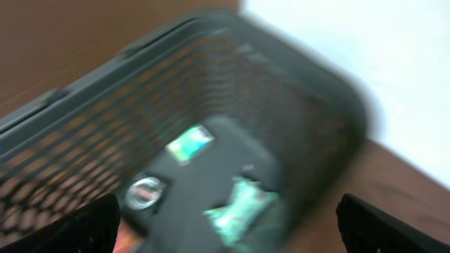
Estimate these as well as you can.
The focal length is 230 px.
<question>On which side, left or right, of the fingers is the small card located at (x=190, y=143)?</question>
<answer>Left.</answer>
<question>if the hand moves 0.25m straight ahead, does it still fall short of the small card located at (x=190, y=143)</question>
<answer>Yep.</answer>
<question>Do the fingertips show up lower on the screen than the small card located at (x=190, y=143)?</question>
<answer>Yep.</answer>
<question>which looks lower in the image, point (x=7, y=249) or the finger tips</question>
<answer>Point (x=7, y=249).</answer>
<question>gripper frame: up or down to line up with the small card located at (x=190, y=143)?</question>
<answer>Down.</answer>
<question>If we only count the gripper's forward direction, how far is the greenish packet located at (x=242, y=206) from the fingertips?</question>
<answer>0.240m.</answer>
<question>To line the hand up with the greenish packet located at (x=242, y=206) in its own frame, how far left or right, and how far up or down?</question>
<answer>0.029m right, 0.244m down.</answer>
